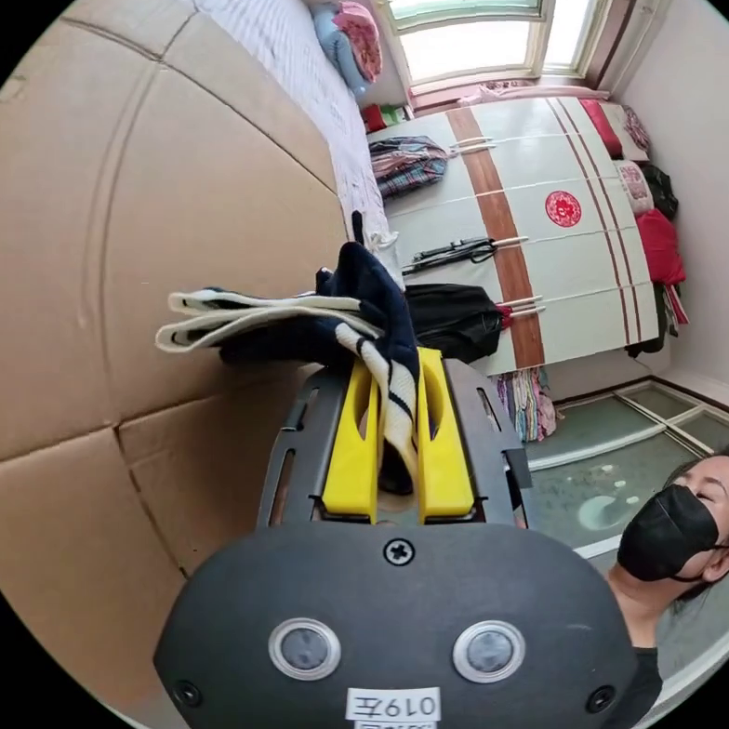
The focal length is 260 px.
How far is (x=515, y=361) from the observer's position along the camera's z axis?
6.269 feet

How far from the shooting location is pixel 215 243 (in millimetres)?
311

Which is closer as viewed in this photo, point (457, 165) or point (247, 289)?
point (247, 289)

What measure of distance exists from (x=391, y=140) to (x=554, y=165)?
148.0cm

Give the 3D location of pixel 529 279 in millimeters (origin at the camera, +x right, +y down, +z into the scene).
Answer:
(1321, -682, 1770)

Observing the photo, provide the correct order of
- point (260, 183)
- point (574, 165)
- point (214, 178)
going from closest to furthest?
point (214, 178) → point (260, 183) → point (574, 165)

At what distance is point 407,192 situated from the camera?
6.624 feet

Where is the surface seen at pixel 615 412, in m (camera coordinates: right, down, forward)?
(2.535, 0.537, 1.869)

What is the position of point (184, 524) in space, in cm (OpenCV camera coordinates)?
(-16.2, 14.1, 17.7)

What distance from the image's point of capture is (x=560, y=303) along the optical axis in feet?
5.59

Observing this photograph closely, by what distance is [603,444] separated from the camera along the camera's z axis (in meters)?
1.59

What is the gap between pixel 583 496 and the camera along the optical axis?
1.30 meters

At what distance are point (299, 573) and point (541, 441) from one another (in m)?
2.63

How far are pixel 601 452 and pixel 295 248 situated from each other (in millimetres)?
2567

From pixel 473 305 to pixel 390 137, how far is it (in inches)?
70.86

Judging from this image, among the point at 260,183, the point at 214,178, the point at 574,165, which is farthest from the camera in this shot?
the point at 574,165

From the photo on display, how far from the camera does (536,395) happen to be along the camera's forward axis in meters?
2.02

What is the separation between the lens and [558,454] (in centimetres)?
176.1

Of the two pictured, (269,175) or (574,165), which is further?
(574,165)

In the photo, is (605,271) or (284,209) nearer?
(284,209)

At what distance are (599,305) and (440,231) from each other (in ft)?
4.96

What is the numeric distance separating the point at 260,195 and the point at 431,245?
1.92m

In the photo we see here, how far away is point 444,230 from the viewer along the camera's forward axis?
1.97 metres
